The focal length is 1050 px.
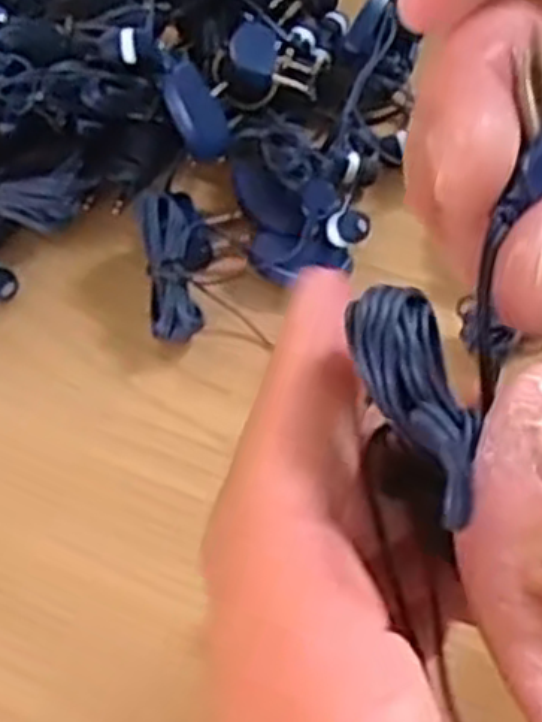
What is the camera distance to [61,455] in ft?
1.089

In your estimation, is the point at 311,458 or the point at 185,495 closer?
the point at 311,458

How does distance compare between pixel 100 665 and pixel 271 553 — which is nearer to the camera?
pixel 271 553

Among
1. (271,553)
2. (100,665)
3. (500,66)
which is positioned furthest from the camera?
(100,665)

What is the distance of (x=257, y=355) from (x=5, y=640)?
0.365 ft

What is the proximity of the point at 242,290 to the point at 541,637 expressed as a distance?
0.232 meters

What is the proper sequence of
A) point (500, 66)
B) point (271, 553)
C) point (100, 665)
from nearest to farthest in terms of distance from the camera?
point (271, 553) < point (500, 66) < point (100, 665)

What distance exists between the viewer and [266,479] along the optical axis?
0.455ft

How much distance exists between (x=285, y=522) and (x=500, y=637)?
3.2cm

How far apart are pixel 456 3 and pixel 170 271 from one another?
0.640 ft

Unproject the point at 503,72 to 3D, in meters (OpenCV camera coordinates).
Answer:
(0.038, -0.048, 0.167)

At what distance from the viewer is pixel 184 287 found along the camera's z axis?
348 millimetres

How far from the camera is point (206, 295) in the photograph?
0.352 m

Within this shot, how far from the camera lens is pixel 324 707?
12.2 centimetres

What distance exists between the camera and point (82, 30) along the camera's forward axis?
37.2 centimetres

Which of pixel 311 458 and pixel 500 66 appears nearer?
pixel 311 458

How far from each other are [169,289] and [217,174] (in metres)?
0.071

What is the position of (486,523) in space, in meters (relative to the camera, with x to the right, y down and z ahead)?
(0.028, 0.021, 0.138)

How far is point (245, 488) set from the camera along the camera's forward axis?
13.8 cm

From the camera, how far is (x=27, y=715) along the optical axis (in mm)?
285

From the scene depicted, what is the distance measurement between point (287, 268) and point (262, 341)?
27 millimetres

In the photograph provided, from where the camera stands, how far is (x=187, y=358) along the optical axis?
1.142 ft

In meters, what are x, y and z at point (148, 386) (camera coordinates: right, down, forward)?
(-0.039, 0.008, 0.343)
